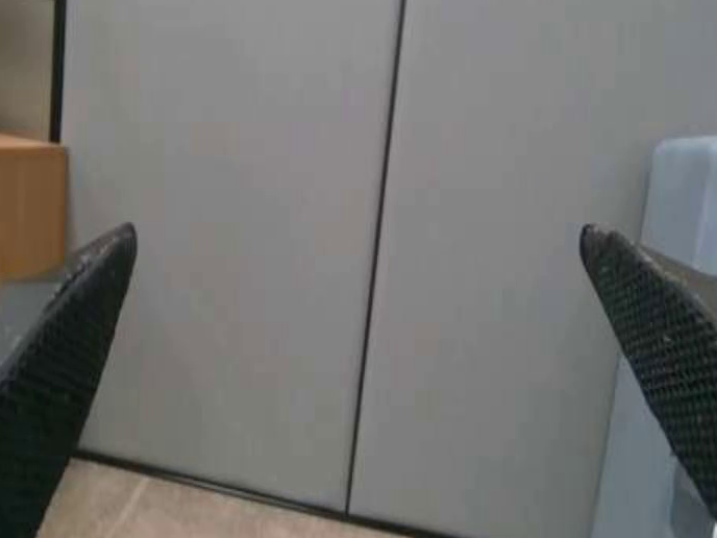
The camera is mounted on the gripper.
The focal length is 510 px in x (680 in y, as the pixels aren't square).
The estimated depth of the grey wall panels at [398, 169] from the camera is 32.2 in.
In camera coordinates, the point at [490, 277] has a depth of 33.2 in.
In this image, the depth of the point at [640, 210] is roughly 31.7 in.
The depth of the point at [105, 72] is 31.9 in.
